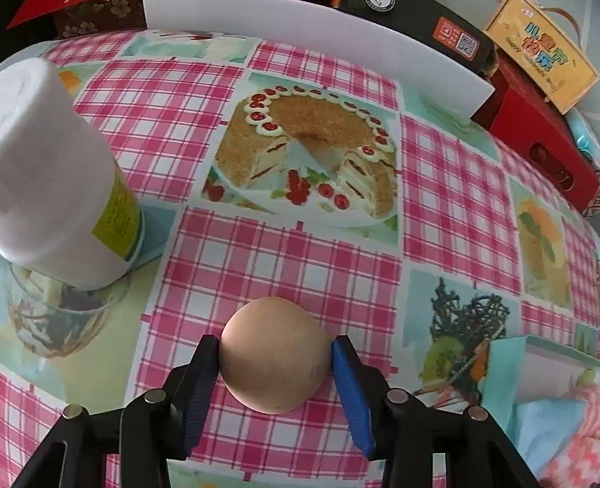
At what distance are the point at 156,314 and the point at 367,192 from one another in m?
0.134

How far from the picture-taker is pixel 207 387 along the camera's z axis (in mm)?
87

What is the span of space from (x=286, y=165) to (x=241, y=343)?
0.103 metres

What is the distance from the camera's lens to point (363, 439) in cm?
6.4

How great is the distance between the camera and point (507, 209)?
202mm

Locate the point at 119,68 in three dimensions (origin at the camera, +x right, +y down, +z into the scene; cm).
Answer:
(-14.0, -14.9, 16.5)

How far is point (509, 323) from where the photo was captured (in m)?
0.162

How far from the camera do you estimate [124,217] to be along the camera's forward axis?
0.317 ft

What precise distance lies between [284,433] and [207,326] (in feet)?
0.205

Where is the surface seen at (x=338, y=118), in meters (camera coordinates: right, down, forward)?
(0.028, -0.087, 0.184)

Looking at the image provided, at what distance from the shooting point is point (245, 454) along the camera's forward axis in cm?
10.2

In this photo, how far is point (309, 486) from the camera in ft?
0.331

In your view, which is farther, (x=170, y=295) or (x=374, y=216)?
(x=374, y=216)

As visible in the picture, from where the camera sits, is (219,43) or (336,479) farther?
(219,43)

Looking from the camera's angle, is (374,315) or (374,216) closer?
(374,315)

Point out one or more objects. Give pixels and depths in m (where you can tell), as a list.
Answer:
- white jar (33,174)
- white board (311,40): 0.240 m
- beige soft ball (275,355): 0.102 m

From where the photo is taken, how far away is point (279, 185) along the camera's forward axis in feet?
0.511

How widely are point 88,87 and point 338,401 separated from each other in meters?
0.275
